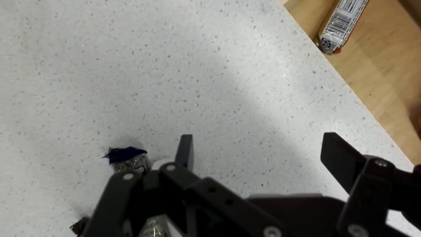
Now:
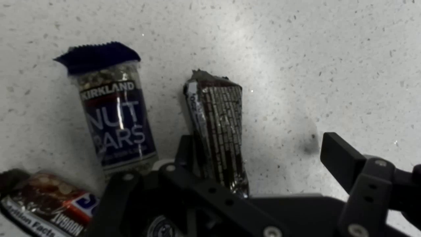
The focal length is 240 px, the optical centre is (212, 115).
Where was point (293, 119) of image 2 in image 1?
[249, 176]
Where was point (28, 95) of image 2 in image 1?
[89, 174]
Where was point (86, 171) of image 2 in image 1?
hidden
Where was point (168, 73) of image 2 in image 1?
[165, 154]
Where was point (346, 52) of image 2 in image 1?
[280, 129]
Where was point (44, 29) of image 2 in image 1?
[94, 137]
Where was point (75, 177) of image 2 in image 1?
hidden
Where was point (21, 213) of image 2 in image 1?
out of view
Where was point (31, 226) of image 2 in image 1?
out of view
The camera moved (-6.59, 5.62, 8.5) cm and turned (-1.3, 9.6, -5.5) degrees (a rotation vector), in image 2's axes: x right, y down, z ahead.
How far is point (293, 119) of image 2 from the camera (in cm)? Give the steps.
Match in image 1: (249, 176)
Lens distortion: small
Corrected for the turn = (249, 176) rotated by (1.3, -9.6, 5.5) degrees = (203, 171)
Disparity in x = 203 - 293 = -90 px
Pixels from centre = 203 - 212 = -9 px
Depth = (focal length × move right - pixels from centre × move ahead) / disparity = (240 × (-6.59) - (-9) × 8.5) / (-90) = (-1581.6 - (-76.5)) / (-90) = -1505.1 / (-90) = 16.7 cm
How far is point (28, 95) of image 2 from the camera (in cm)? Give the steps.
Match in image 1: (89, 174)
Lens distortion: small
Corrected for the turn = (89, 174) rotated by (1.3, -9.6, 5.5) degrees = (28, 159)
Disparity in y = 159 - 95 = 64 px
Pixels from centre = 159 - 115 = 44 px
Depth = (focal length × move down - pixels from centre × move ahead) / disparity = (240 × 5.62 - 44 × 8.5) / 64 = (1348.8 - 374) / 64 = 974.8 / 64 = 15.2 cm
